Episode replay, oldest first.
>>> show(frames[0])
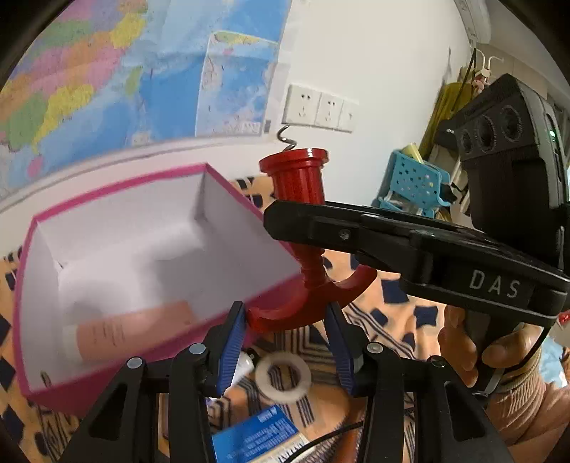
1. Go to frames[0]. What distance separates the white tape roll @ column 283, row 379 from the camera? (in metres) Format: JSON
{"value_m": 0.208}
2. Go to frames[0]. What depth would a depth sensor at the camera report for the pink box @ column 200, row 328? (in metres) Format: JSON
{"value_m": 0.132}
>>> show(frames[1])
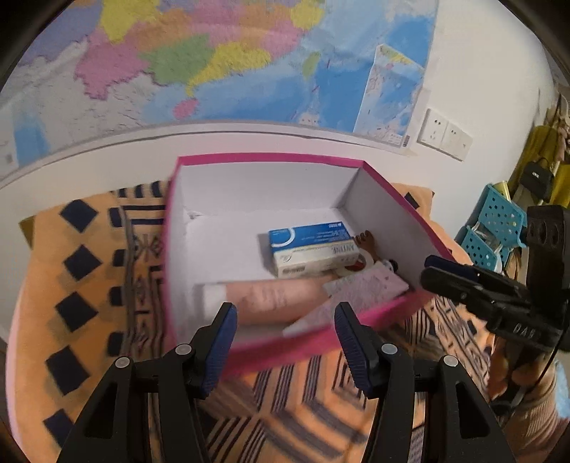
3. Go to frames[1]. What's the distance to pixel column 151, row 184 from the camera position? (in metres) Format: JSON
{"value_m": 0.271}
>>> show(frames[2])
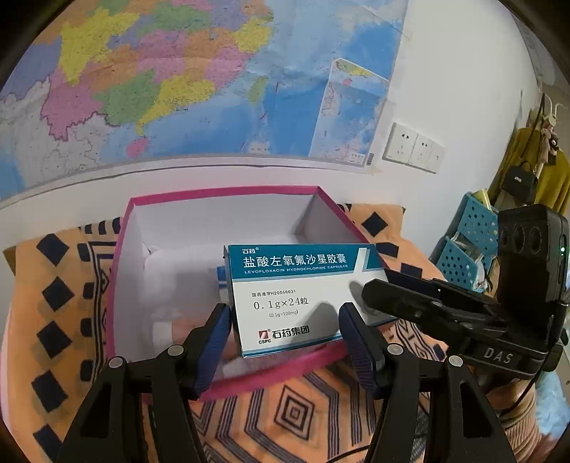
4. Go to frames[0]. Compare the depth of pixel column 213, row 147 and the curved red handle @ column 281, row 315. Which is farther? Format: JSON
{"value": "pixel column 213, row 147"}
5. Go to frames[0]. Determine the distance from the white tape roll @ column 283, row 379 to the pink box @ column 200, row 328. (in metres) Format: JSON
{"value_m": 0.128}
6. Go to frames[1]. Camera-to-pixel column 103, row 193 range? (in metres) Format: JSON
{"value_m": 0.244}
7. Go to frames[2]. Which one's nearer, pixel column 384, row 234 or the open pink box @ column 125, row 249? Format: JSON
{"value": "open pink box @ column 125, row 249"}
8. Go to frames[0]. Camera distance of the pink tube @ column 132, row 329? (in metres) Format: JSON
{"value_m": 0.178}
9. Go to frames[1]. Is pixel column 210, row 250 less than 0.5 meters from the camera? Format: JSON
{"value": true}
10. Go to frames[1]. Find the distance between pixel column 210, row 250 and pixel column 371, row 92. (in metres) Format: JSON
{"value_m": 0.362}
